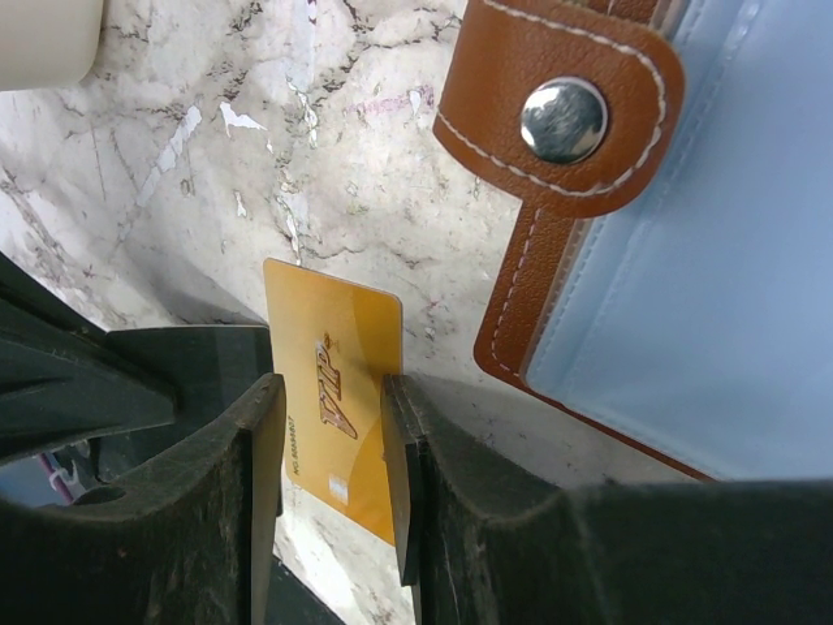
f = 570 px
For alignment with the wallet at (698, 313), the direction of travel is right.
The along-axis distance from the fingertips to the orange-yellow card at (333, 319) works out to 2 cm.
